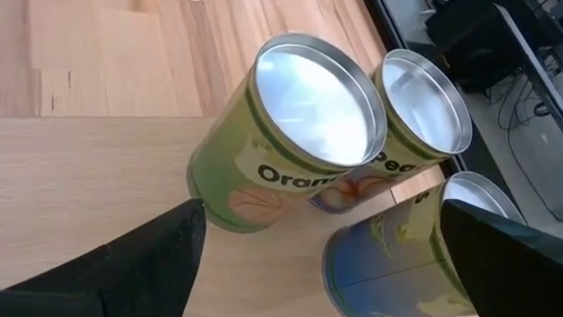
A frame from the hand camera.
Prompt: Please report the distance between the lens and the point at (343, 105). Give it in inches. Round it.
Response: About 6 in from the camera.

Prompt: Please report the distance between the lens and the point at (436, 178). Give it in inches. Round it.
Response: About 16 in from the camera.

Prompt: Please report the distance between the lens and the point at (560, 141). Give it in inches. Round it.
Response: About 100 in from the camera.

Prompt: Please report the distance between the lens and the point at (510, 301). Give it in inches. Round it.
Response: About 3 in from the camera.

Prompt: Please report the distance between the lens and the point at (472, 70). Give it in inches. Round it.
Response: About 89 in from the camera.

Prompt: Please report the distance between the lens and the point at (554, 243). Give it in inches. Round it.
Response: About 3 in from the camera.

